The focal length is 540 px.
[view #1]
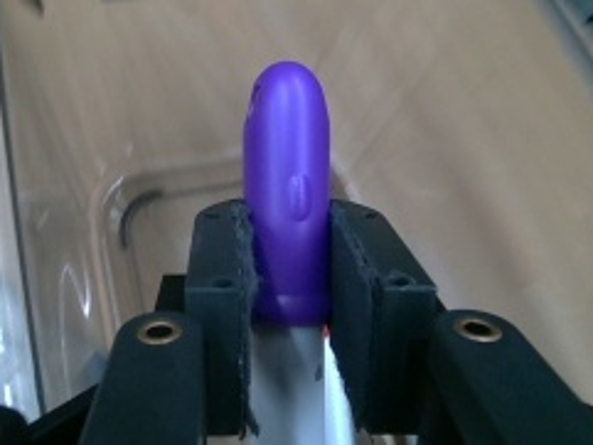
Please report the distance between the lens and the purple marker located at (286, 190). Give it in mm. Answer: 103mm
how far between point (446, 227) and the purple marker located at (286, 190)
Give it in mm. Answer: 152mm
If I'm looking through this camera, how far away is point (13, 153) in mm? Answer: 104mm
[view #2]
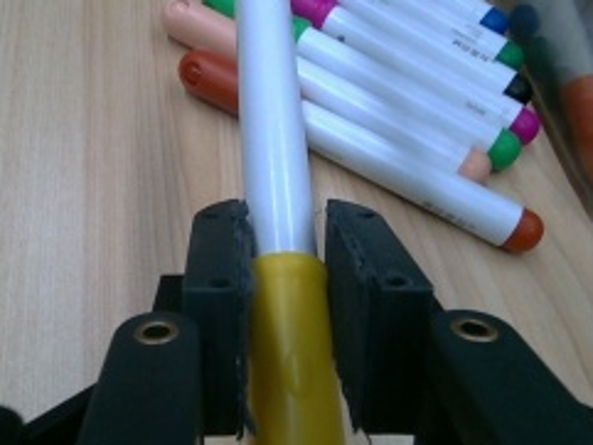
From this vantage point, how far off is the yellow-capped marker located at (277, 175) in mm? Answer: 106mm
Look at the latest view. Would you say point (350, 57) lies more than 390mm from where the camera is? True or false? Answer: false
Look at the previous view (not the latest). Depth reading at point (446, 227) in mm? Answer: 239mm
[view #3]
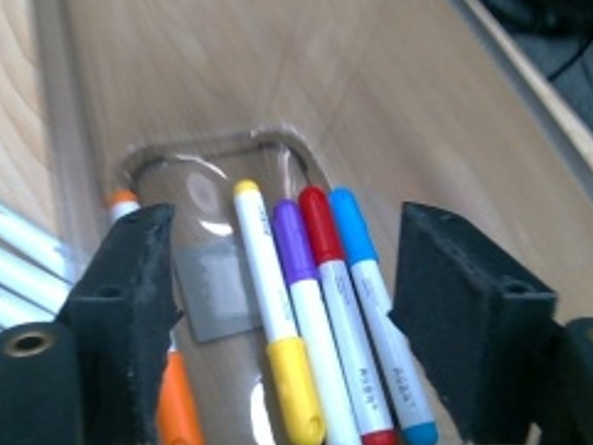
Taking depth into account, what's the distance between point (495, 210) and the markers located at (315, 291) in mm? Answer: 87mm
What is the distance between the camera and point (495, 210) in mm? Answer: 227mm
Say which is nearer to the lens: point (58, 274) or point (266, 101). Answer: point (58, 274)
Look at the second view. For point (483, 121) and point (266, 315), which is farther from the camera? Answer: point (483, 121)
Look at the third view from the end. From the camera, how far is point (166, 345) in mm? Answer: 64mm
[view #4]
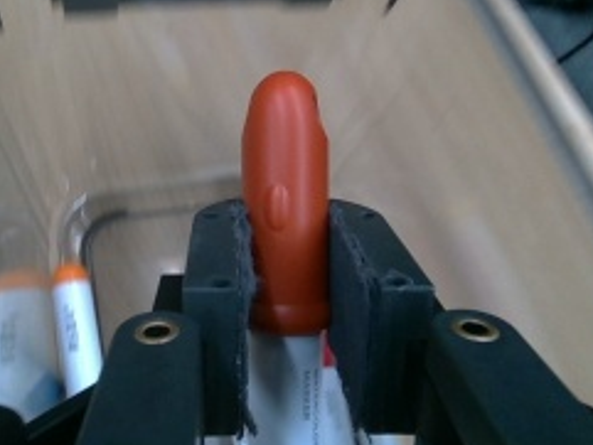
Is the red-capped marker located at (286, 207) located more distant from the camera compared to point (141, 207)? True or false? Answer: false
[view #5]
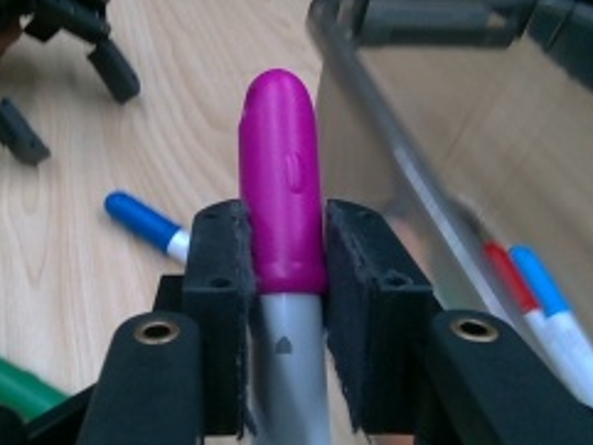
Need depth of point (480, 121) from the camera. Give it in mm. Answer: 323mm
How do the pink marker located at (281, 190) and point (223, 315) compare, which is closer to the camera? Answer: point (223, 315)
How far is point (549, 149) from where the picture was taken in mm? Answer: 309mm
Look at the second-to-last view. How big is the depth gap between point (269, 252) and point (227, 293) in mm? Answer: 29mm
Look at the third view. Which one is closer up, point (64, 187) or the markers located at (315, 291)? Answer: point (64, 187)
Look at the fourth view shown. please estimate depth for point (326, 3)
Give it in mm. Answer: 184mm
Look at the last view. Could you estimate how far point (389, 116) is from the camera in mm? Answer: 182mm
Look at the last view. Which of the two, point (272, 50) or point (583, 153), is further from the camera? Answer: point (272, 50)
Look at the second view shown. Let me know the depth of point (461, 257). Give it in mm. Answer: 184mm
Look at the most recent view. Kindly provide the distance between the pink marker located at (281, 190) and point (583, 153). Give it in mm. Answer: 244mm
